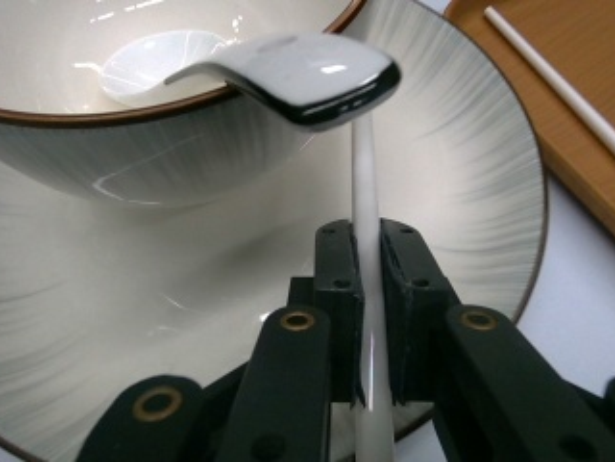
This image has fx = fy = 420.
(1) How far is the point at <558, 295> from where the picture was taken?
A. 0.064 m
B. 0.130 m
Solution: B
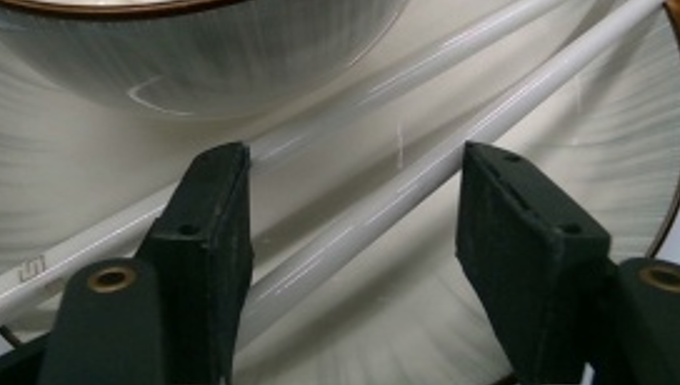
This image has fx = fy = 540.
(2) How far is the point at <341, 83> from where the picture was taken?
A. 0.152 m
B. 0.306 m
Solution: A
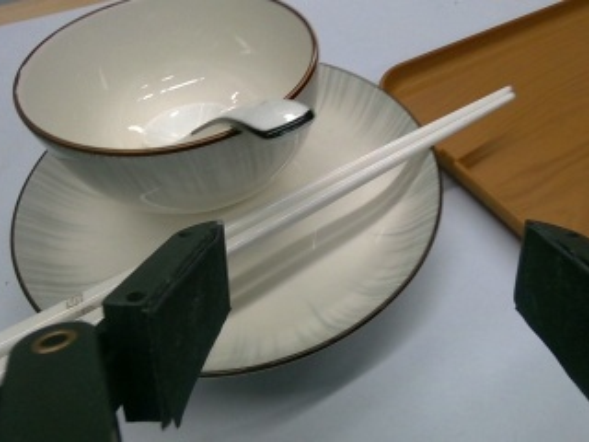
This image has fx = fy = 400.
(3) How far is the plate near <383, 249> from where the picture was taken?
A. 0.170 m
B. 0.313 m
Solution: A
